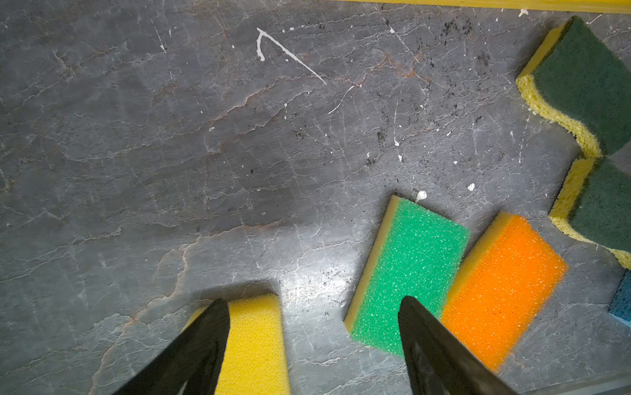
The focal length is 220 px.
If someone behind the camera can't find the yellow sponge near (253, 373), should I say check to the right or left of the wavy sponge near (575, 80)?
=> left
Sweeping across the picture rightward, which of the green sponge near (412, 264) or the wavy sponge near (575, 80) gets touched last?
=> the wavy sponge
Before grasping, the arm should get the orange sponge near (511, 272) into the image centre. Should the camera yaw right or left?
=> right
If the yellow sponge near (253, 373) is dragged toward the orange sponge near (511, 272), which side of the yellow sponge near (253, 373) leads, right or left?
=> right
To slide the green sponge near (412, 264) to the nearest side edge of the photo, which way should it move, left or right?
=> right
